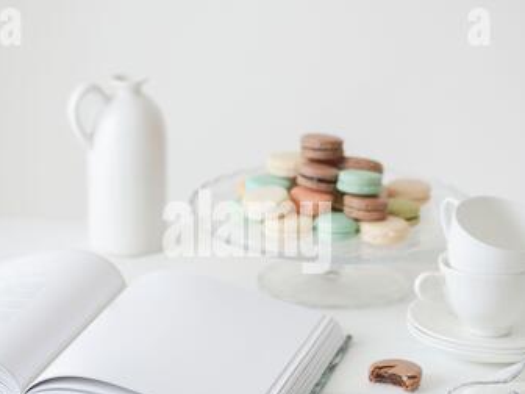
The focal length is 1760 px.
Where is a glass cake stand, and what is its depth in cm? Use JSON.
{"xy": [316, 257], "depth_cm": 170.6}
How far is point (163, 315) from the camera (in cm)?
159.0
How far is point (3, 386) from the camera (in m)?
1.48
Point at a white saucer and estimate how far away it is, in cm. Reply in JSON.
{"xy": [503, 349], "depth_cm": 159.9}
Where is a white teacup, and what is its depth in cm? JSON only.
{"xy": [482, 296], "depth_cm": 159.6}
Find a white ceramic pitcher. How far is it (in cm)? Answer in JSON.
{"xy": [122, 168], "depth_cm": 192.8}
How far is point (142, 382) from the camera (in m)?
1.47
